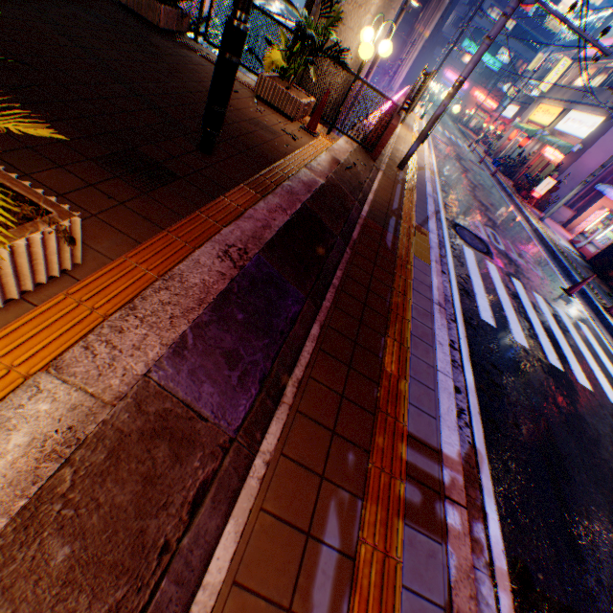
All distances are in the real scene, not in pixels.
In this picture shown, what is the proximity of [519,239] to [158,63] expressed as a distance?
12.7 m

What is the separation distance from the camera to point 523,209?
1672 centimetres

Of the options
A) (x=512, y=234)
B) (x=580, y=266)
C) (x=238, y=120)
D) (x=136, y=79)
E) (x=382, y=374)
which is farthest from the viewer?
(x=580, y=266)

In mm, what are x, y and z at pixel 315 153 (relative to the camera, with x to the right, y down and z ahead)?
(177, -2967, 5953)

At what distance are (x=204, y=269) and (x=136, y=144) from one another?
6.53 ft

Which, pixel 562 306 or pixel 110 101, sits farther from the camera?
pixel 562 306

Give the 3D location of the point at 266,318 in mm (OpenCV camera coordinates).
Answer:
(-343, 103, 2643)

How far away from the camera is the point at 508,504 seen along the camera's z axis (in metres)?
2.97

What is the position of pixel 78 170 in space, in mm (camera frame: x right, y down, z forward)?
(-2002, -1196, 2686)

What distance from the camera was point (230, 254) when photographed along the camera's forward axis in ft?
9.14

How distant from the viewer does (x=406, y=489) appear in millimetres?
2328

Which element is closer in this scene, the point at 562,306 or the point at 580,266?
the point at 562,306

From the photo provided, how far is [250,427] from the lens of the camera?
2.05 metres

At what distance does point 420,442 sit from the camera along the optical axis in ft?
8.84

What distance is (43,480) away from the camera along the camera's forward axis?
1294mm

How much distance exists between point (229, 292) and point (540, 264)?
1201 centimetres

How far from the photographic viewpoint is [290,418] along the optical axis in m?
2.28

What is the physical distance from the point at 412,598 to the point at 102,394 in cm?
218

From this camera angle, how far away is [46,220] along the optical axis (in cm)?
165

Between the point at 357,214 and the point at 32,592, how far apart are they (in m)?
5.42

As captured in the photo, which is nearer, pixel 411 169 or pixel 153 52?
pixel 153 52

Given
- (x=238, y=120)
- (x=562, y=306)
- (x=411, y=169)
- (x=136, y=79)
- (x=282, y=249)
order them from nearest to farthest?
1. (x=282, y=249)
2. (x=136, y=79)
3. (x=238, y=120)
4. (x=562, y=306)
5. (x=411, y=169)

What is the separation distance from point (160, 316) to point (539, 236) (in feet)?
55.1
